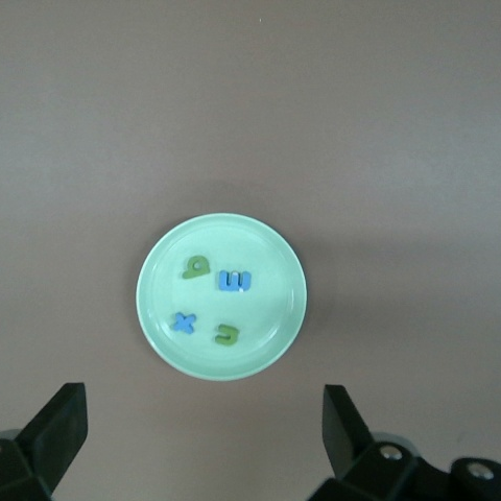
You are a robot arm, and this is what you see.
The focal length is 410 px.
### Determine the physical width of the green plate. Give it in centimetres. No need to be exact. Answer in JSON.
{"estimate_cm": 20}

